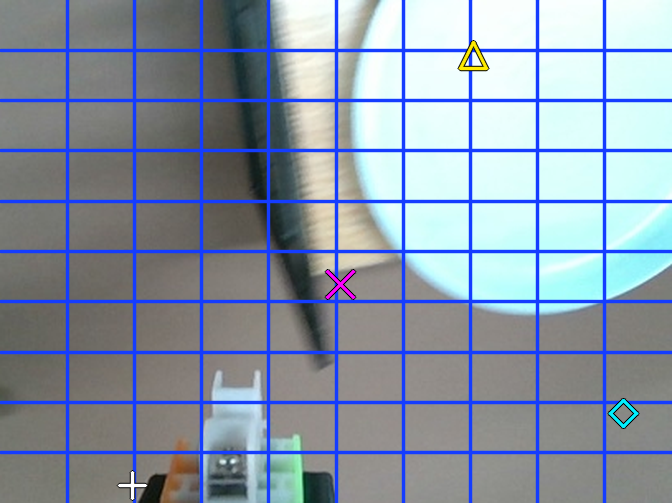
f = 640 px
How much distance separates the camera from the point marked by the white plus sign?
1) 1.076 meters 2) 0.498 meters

2

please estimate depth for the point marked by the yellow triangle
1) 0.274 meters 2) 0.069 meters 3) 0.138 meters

1

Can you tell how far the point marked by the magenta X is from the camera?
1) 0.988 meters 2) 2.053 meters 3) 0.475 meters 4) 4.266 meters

3

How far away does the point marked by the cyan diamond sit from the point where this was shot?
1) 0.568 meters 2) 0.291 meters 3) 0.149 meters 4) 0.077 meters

1

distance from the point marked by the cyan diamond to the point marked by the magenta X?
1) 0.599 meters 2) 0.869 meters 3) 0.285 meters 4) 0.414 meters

3

